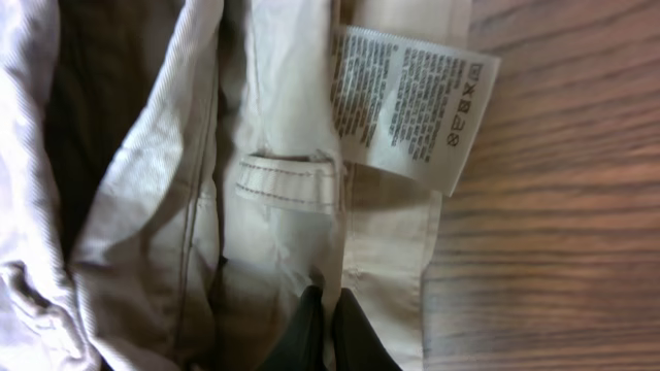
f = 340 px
Query: Estimate the small white label's real width, not how big it looks in the image.
Result: I'd say 2.3 inches.
Query: Checking: how far is the small white label from my camera right now?
Result: Close to 5.0 inches.
